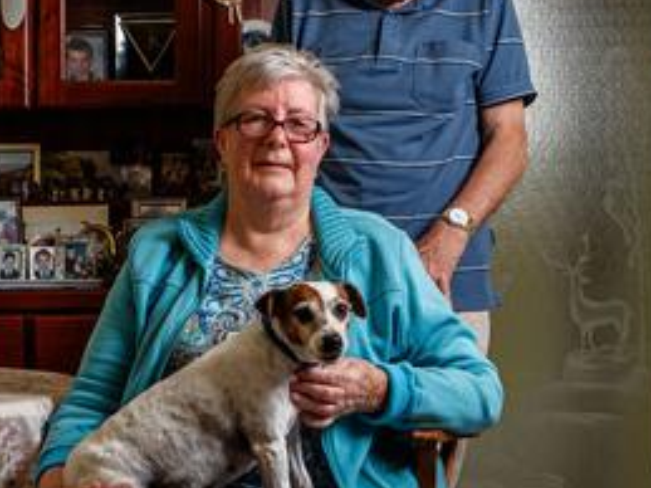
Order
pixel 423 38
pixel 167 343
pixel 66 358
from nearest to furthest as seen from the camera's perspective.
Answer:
pixel 167 343 → pixel 423 38 → pixel 66 358

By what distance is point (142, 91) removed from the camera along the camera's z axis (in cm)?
284

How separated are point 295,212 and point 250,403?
1.11ft

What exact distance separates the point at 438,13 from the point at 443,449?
0.86 m

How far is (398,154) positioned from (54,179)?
110 cm

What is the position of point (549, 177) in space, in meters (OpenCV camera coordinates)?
(0.58, -0.17, 3.29)

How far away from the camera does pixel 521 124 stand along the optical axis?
2363 mm

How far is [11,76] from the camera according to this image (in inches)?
110

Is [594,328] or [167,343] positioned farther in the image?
[594,328]

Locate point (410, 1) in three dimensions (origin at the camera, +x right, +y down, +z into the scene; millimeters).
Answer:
(155, -451, 2305)

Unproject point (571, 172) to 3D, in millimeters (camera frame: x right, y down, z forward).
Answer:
(639, -187, 3294)

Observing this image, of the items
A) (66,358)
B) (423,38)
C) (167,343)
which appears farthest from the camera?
(66,358)

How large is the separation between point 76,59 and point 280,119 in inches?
50.3

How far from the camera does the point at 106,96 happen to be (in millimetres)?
2829

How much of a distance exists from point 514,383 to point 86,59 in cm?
140

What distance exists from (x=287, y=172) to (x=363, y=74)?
582mm

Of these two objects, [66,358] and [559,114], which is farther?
[559,114]

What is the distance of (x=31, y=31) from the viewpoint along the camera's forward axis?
280 cm

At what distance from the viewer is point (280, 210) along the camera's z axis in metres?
1.77

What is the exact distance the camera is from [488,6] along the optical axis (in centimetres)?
235

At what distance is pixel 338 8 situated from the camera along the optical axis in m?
2.31

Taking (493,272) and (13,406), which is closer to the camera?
(13,406)

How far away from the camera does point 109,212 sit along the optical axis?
9.83 feet
